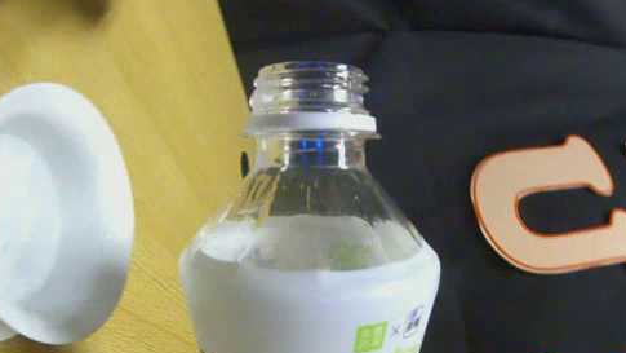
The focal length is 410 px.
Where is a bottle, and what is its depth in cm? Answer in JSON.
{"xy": [306, 317], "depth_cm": 7.3}
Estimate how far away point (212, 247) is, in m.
0.082
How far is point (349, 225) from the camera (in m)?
0.082
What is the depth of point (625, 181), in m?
0.607
